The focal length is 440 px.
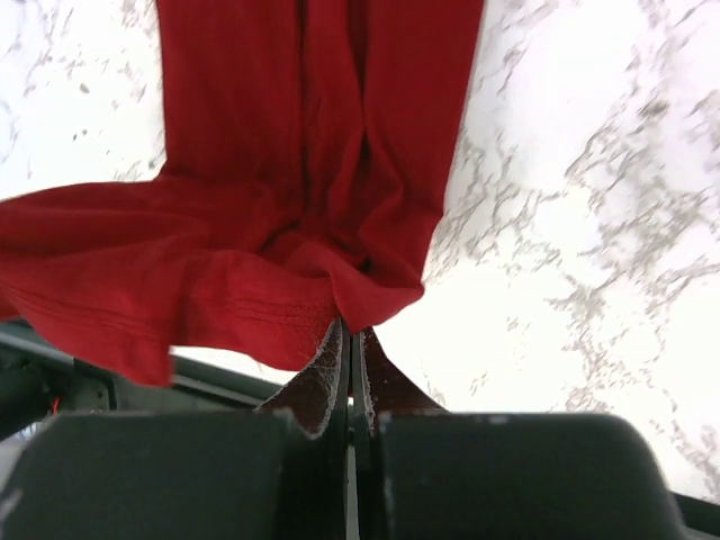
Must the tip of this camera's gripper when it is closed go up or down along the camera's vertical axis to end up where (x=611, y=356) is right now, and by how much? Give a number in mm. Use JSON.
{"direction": "down", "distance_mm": 32}

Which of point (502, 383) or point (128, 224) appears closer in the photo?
point (128, 224)

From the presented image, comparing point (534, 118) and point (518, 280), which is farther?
point (518, 280)

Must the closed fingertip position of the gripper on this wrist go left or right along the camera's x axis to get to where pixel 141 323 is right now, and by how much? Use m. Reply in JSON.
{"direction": "left", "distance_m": 0.092}

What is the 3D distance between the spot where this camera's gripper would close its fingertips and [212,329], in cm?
7.8

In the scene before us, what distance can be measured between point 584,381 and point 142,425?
0.30m

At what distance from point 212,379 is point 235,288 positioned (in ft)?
0.74

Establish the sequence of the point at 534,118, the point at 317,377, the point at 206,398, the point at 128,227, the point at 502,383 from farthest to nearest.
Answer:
the point at 206,398, the point at 502,383, the point at 534,118, the point at 128,227, the point at 317,377

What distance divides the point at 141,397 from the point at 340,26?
36.6cm

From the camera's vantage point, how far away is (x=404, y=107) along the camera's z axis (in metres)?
0.26

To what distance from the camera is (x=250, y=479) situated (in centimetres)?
3.1

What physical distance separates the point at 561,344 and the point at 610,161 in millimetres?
114

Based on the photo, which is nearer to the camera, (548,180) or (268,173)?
(548,180)

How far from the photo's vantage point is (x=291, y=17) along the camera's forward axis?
0.856 ft

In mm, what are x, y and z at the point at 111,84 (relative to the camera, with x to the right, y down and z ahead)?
(-191, -145, 338)

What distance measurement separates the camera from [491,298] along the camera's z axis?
0.937 ft

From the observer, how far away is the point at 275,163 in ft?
0.95

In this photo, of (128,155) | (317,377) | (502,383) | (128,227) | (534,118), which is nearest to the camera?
(317,377)

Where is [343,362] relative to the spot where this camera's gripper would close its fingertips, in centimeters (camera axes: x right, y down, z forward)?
(-0.2, 0.1, -4.3)

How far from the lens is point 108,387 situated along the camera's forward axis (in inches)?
16.53

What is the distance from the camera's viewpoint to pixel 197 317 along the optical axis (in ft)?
0.64

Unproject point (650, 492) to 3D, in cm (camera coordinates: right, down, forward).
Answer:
(2.0, 1.5, 3.0)

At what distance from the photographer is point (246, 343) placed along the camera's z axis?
0.19m

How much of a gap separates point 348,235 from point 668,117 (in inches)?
7.26

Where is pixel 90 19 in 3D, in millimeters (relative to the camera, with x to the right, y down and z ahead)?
(-202, -190, 329)

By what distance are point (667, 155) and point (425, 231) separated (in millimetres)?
135

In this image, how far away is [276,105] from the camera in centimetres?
27.5
